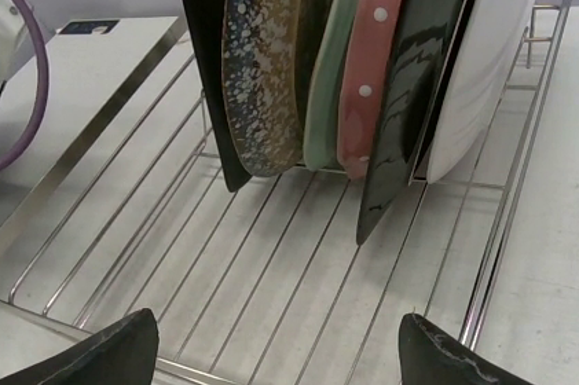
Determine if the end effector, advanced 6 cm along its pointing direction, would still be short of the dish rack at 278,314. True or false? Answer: true
